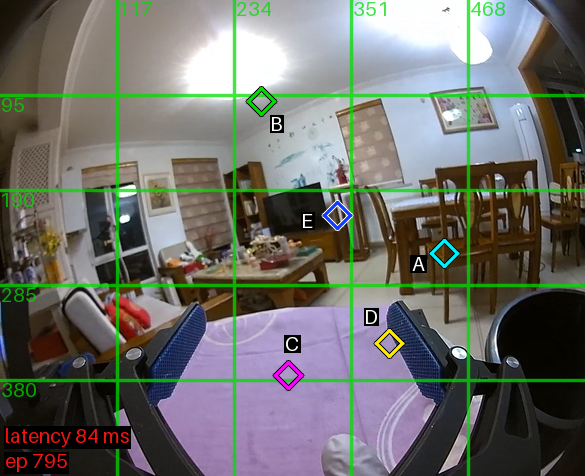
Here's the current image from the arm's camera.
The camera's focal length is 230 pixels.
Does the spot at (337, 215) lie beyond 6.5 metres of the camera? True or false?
False

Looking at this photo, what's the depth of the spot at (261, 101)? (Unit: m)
3.19

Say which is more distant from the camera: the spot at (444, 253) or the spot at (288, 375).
spot at (444, 253)

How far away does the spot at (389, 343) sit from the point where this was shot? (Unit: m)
0.26

